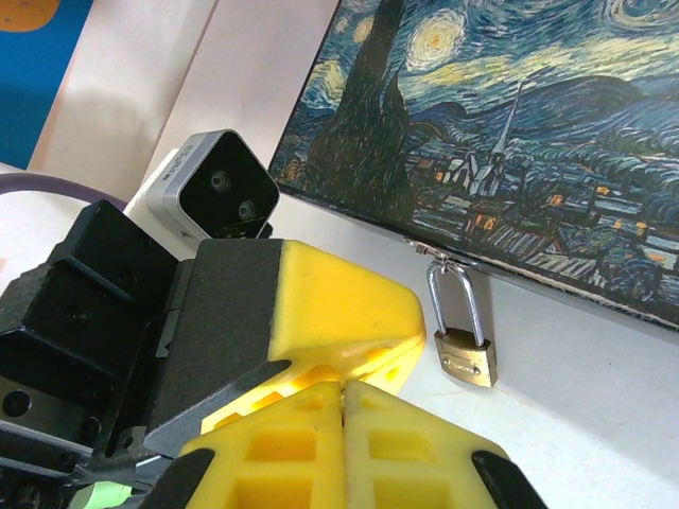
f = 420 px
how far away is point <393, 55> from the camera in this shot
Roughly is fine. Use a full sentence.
Point <393, 55> is at a depth of 208 millimetres.
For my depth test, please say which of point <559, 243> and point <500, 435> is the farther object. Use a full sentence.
Between point <559, 243> and point <500, 435>, the one lying at greater depth is point <500, 435>.
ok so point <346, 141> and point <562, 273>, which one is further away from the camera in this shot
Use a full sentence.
In this photo, of point <346, 141> and point <562, 273>, the more distant one is point <346, 141>.
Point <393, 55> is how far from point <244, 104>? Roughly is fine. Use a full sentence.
The segment joining point <244, 104> and point <393, 55> has a length of 306 millimetres.
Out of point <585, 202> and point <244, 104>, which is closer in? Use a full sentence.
Looking at point <585, 202> and point <244, 104>, what sits nearer the lens is point <585, 202>.
